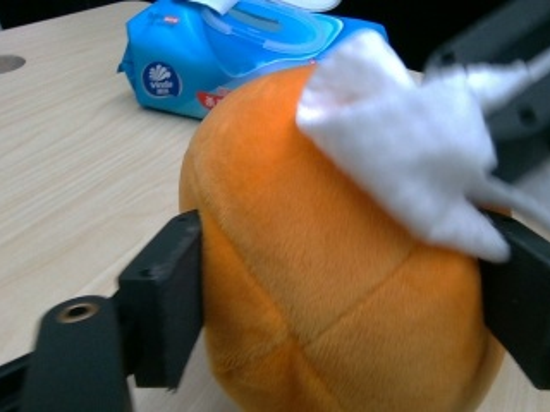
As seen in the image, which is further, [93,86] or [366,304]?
[93,86]

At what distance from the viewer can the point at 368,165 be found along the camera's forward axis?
0.07 meters

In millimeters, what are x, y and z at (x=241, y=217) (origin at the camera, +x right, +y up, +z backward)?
(-7, -2, -81)

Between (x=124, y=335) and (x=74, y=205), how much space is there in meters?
0.20

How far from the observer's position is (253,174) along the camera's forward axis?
8.1 cm

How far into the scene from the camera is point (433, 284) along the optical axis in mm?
71

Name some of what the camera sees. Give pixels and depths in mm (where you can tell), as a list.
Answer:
- ball [311,258]: 75 mm
- wipe [406,146]

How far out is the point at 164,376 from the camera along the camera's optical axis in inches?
2.80

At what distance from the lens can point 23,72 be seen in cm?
37.4

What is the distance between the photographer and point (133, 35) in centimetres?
28.9

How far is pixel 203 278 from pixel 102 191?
0.19 metres

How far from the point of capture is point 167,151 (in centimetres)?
28.1

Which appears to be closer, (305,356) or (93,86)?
(305,356)

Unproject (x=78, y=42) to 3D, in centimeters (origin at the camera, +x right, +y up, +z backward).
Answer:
(-21.9, 18.4, -43.5)

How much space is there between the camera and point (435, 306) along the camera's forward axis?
0.07 m

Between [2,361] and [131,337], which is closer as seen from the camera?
[131,337]

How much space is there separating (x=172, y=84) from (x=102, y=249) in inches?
5.63

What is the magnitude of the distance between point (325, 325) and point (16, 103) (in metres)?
0.36
